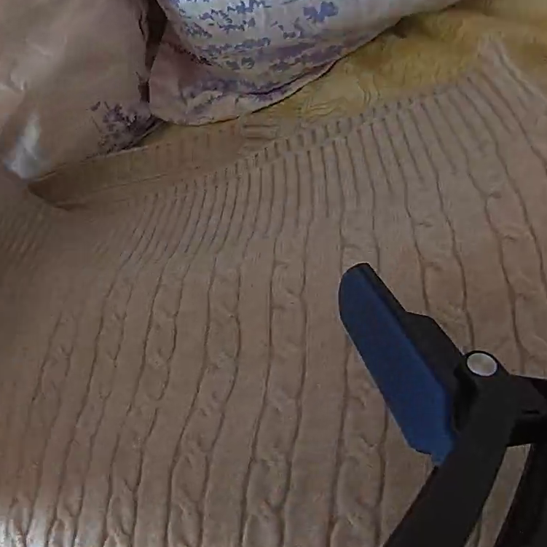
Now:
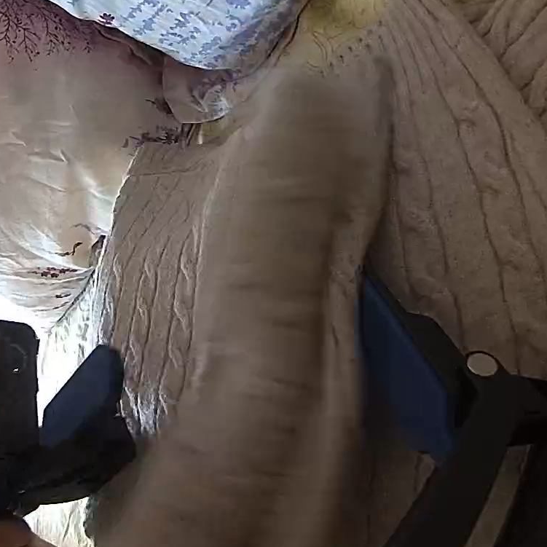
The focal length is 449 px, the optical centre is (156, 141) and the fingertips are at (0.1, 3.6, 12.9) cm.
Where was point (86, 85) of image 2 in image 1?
[92, 23]
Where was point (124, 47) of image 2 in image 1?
[139, 10]
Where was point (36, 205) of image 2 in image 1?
out of view
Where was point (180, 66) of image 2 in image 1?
[182, 57]
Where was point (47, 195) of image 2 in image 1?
out of view
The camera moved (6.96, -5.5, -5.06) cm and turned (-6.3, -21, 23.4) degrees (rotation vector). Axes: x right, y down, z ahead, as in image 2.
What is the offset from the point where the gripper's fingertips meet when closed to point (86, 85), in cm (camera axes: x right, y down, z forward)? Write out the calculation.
In image 1: (92, 23)
Lens distortion: small
With the camera's turn undone = (92, 23) rotated by (6.3, 21, -23.4) degrees = (201, -27)
Disparity in x = 201 - 86 = 115 px
Pixels from centre = 201 - 156 = 45 px
Depth = (focal length * move right - pixels from centre * move ahead) / disparity = (449 * 6.96 - 45 * (-5.06)) / 115 = (3125.04 - (-227.7)) / 115 = 3352.74 / 115 = 29.2 cm
Right of the camera = (x - centre x) * depth / focal length = (86 - 156) * 29.2 / 449 = -4.6 cm
Down from the camera = (y - centre y) * depth / focal length = (85 - 141) * 29.2 / 449 = -3.6 cm
From the fingertips = (right, down, depth) - fingertips = (-4.6, -3.6, 29.2) - (0.1, 3.6, 12.9) = (-4.7, -7.2, 16.3) cm
If I closed now, would that point be between the fingertips? no
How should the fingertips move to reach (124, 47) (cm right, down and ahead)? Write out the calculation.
In image 1: (139, 10)
Lens distortion: small
With the camera's turn undone = (139, 10) rotated by (6.3, 21, -23.4) degrees = (240, -66)
Disparity in x = 240 - 124 = 116 px
Pixels from centre = 240 - 156 = 84 px
Depth = (focal length * move right - pixels from centre * move ahead) / disparity = (449 * 6.96 - 84 * (-5.06)) / 116 = (3125.04 - (-425.04)) / 116 = 3550.08 / 116 = 30.6 cm
Right of the camera = (x - centre x) * depth / focal length = (124 - 156) * 30.6 / 449 = -2.2 cm
Down from the camera = (y - centre y) * depth / focal length = (47 - 141) * 30.6 / 449 = -6.4 cm
From the fingertips = (right, down, depth) - fingertips = (-2.2, -6.4, 30.6) - (0.1, 3.6, 12.9) = (-2.3, -10.0, 17.7) cm
If I closed now, would that point be between the fingertips? no
